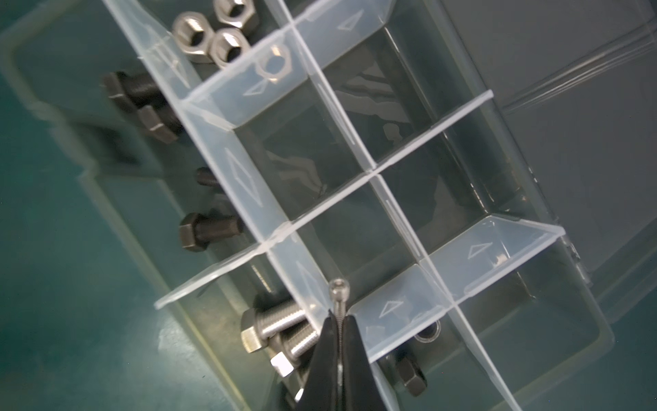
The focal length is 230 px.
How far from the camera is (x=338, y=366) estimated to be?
2.79 inches

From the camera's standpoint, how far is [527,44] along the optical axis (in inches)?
6.39

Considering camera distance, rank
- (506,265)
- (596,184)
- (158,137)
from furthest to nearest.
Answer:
(596,184), (158,137), (506,265)

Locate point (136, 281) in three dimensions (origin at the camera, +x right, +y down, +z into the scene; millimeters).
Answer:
(-151, 58, 172)

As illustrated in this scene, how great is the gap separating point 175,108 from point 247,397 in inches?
6.18

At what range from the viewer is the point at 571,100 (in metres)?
0.166

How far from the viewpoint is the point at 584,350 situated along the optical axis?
0.139m

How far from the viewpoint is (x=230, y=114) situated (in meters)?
0.143

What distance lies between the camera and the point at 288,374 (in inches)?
6.20

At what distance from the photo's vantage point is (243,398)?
13.6cm

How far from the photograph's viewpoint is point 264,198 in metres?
0.147

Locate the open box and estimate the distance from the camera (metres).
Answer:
(245, 170), 0.142 metres

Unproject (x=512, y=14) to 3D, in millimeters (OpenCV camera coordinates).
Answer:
(123, -121, 161)

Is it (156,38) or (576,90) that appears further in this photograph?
(576,90)

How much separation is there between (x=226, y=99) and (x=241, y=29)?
0.057 metres

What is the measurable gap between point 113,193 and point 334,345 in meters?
0.145

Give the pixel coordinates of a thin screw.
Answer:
[339,302]

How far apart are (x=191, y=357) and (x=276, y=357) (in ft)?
0.251

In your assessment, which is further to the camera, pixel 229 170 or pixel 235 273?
pixel 235 273
